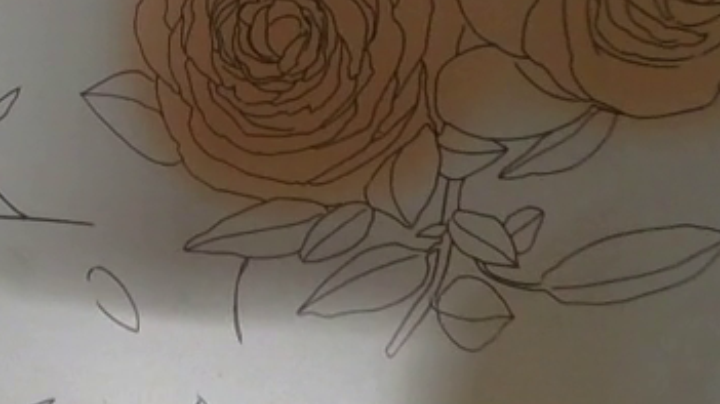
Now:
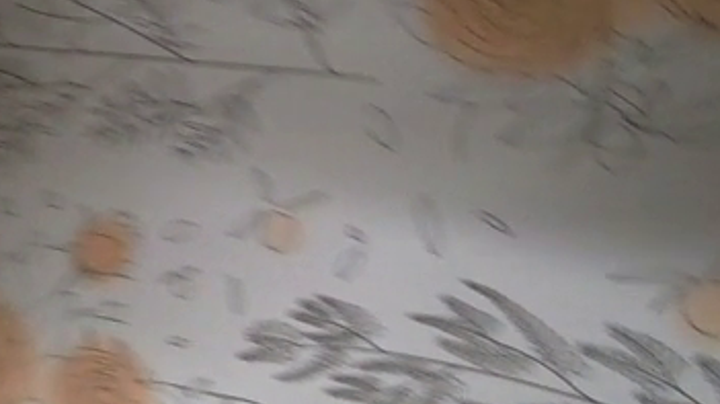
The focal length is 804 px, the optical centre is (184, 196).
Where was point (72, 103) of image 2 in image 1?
out of view
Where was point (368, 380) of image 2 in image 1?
out of view
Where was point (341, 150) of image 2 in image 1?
[63, 335]
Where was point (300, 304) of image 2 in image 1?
out of view
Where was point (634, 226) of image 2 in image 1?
out of view
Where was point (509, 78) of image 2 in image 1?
[295, 212]
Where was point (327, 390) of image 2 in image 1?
out of view
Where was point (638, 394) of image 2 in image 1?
out of view
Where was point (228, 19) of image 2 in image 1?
out of view
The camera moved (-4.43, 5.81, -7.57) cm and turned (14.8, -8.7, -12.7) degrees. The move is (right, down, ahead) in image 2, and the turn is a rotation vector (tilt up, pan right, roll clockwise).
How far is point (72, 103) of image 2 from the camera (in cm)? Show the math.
Match in image 1: out of view, so can't triangulate
Estimated depth ≈ 22.0 cm
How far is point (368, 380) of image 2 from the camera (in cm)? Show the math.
Match in image 1: out of view, so can't triangulate
Estimated depth ≈ 17.9 cm
